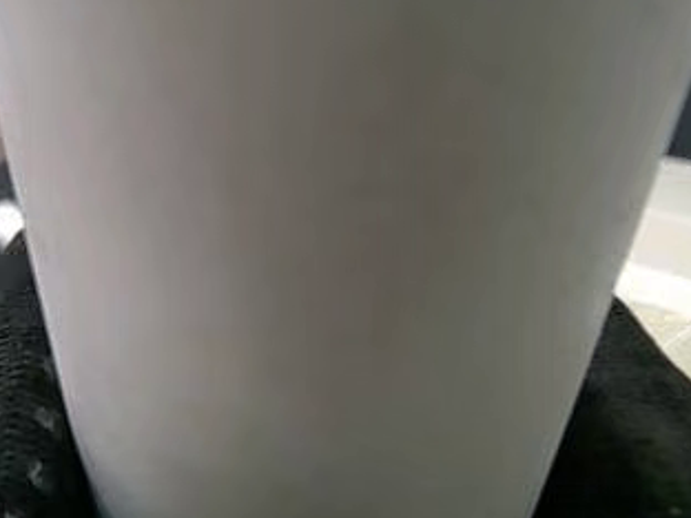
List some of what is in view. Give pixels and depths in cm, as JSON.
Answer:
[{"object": "white table leg", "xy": [362, 107], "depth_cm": 4.9}]

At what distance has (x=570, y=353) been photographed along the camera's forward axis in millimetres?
61

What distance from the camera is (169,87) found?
4.9 cm

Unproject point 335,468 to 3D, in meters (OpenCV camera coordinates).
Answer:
(-0.001, 0.013, 0.056)

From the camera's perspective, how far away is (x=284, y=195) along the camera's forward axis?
0.053 meters

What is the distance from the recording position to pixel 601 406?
0.230 ft

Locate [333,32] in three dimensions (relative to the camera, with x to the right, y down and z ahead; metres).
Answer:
(-0.001, -0.012, 0.047)

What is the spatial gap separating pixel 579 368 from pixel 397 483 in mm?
14

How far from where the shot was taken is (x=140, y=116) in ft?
0.166

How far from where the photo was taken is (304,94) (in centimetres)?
4.9

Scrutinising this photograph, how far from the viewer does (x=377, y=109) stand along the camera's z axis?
0.050 meters

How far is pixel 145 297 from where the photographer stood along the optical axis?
5.4 centimetres
